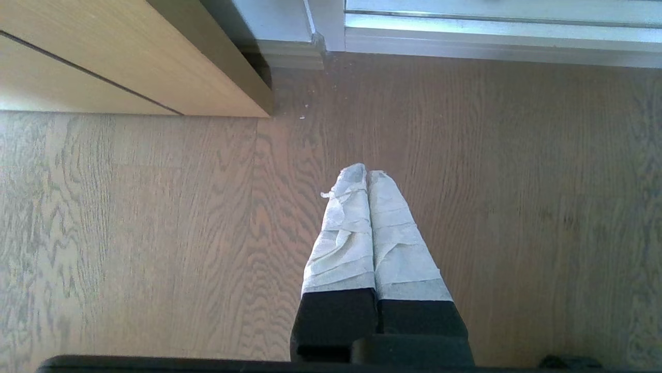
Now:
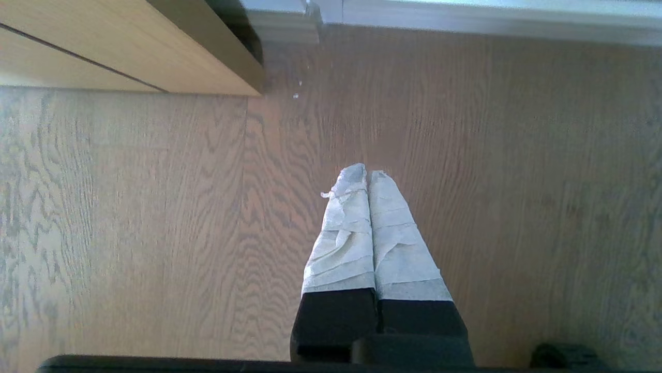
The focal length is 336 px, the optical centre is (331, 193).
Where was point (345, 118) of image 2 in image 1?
[348, 138]
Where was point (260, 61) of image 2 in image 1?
[269, 86]
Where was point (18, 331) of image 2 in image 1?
[30, 346]
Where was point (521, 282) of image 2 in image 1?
[523, 294]
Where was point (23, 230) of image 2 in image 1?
[42, 246]
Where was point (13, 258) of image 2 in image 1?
[31, 273]
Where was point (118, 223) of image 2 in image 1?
[132, 238]
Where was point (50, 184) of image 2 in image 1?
[70, 202]
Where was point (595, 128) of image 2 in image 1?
[586, 143]
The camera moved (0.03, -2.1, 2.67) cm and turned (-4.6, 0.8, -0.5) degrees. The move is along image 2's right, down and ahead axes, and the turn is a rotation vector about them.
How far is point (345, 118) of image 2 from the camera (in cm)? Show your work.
Match in image 1: (348, 138)
Lens distortion: small
Without the rotation = (348, 138) rotated by (4.6, -0.8, 0.5) degrees = (344, 110)
Parallax in y = 110 - 118 = -8 px, too small to triangulate
Estimated depth ≈ 55.5 cm
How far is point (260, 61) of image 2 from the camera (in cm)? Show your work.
Match in image 1: (269, 86)
Lens distortion: small
Without the rotation = (269, 86) rotated by (4.6, -0.8, 0.5) degrees = (263, 55)
Parallax in y = 55 - 61 = -6 px, too small to triangulate
Estimated depth ≈ 55.1 cm
